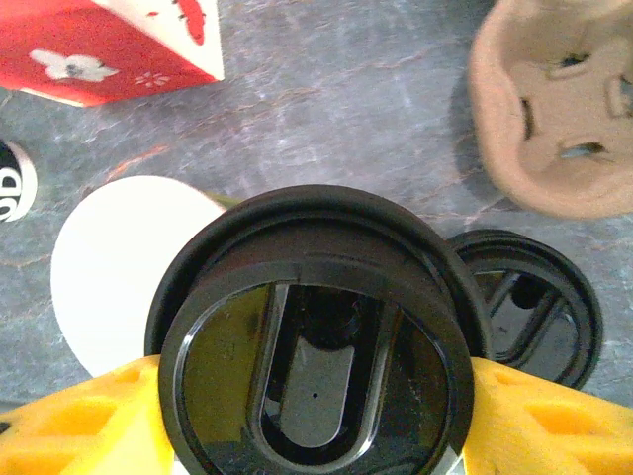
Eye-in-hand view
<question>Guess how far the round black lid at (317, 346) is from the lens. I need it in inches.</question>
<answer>3.3 in</answer>
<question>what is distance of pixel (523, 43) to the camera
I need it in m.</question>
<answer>0.179 m</answer>
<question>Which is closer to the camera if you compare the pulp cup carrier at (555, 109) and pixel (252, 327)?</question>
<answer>pixel (252, 327)</answer>
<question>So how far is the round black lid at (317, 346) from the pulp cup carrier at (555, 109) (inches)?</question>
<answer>7.4 in</answer>
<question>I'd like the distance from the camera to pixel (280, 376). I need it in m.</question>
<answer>0.086 m</answer>
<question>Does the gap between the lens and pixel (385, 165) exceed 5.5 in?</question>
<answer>yes</answer>
